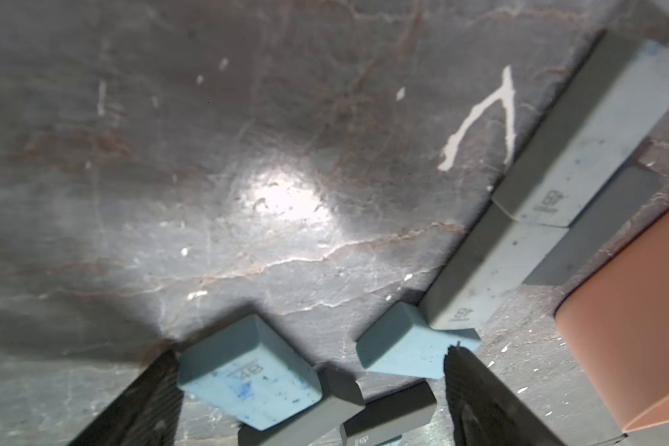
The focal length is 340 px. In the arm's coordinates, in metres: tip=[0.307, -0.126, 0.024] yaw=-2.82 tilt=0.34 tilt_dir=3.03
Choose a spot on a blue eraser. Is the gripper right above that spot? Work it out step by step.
Blue eraser: at (246, 373)
Going straight down, the gripper lands at: (302, 331)
Error right in the image ~ -0.019 m
Error up in the image ~ 0.003 m
Image right, in the arm's axes = (cos(yaw), sin(yaw)) = (cos(-2.82), sin(-2.82)) = (-0.949, -0.316)
Image up, in the arm's axes = (-sin(yaw), cos(yaw)) = (0.316, -0.949)
Move = error right * image right + error up * image up = -0.019 * (-0.949, -0.316) + 0.003 * (0.316, -0.949) = (0.019, 0.003) m
New position = tip + move = (0.307, -0.126) + (0.019, 0.003) = (0.326, -0.123) m
Length of the move = sqrt(0.019**2 + 0.003**2) = 0.019 m
Lined up (within 0.02 m)? 0.019 < 0.02, so yes
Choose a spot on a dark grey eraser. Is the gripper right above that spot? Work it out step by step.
Dark grey eraser: at (293, 436)
Going straight down, the gripper lands at: (302, 331)
Error right in the image ~ -0.007 m
Error up in the image ~ -0.050 m
Image right, in the arm's axes = (cos(yaw), sin(yaw)) = (cos(-2.82), sin(-2.82)) = (-0.949, -0.316)
Image up, in the arm's axes = (-sin(yaw), cos(yaw)) = (0.316, -0.949)
Move = error right * image right + error up * image up = -0.007 * (-0.949, -0.316) + (-0.050) * (0.316, -0.949) = (-0.009, 0.050) m
New position = tip + move = (0.307, -0.126) + (-0.009, 0.050) = (0.298, -0.076) m
Length of the move = sqrt((-0.009)**2 + 0.050**2) = 0.051 m
Lined up (within 0.02 m)? 0.051 >= 0.02, so no
